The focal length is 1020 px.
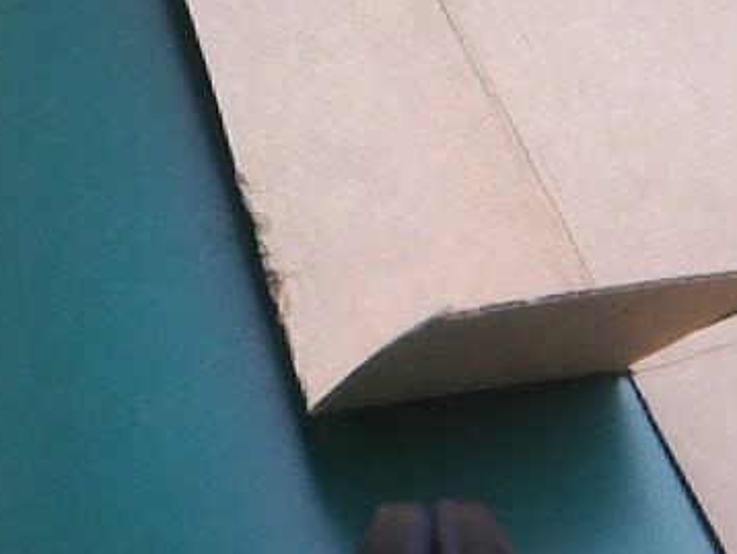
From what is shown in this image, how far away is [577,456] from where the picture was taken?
26.3 cm

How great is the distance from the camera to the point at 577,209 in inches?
12.16

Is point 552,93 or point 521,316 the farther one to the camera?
point 552,93

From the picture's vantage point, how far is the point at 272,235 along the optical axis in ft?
0.995

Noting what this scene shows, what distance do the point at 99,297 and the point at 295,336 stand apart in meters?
0.057

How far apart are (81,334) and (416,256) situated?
0.097 meters

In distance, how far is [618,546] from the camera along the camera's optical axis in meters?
0.250

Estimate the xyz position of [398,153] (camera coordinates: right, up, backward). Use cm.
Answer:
(0.9, 3.9, -32.1)

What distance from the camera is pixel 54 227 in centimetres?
30.6

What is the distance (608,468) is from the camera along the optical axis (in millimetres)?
262

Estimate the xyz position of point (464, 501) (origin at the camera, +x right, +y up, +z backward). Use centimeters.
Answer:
(2.4, -5.7, -25.7)

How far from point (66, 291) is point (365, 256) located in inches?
3.34

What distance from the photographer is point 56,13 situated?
0.357 metres

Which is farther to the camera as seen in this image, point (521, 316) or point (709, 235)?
point (709, 235)

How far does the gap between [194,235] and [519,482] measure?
12.0cm

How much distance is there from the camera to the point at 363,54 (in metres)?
0.346

